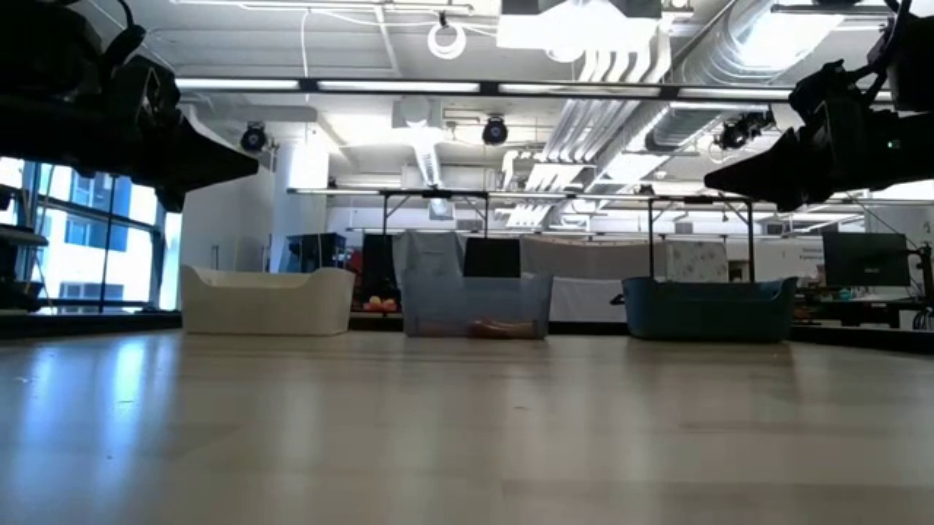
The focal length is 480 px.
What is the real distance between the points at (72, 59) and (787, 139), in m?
0.627
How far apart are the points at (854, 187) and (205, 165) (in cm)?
57.8
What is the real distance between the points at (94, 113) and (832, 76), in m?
0.621
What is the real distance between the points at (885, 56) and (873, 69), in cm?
5.8
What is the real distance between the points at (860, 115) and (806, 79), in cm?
9.4
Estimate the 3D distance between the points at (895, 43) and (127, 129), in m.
0.628
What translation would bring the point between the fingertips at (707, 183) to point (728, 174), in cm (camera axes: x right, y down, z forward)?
1.3, -0.6, -1.5
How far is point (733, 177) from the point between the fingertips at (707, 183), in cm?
2.4
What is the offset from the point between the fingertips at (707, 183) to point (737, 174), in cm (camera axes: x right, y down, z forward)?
1.9, -0.5, -1.9
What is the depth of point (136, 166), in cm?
42.1
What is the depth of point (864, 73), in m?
0.390
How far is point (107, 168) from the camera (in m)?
0.415
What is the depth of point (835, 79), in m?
0.397
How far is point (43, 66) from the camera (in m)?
0.393
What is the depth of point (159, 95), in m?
0.449
